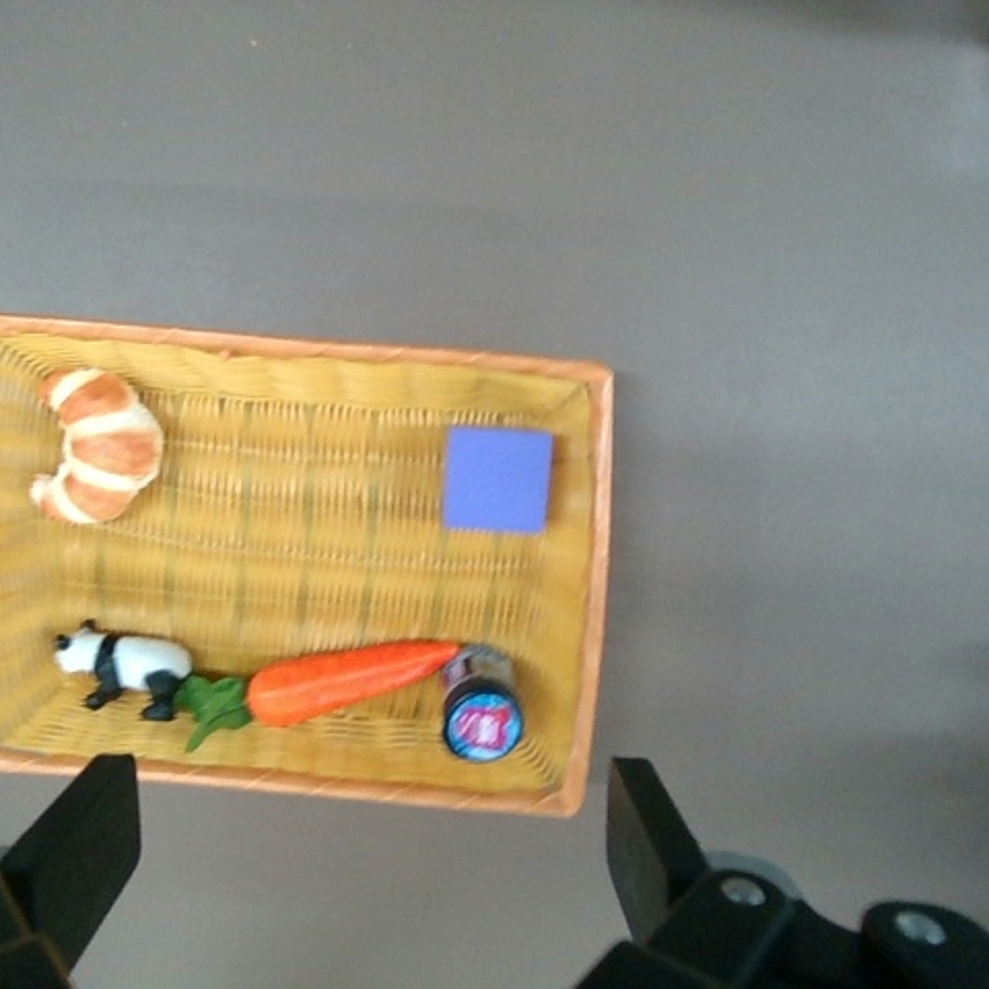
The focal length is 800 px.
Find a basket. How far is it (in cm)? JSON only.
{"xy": [285, 534], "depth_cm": 54.9}
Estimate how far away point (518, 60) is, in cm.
51.5
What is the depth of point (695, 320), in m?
0.534
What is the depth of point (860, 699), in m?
0.567
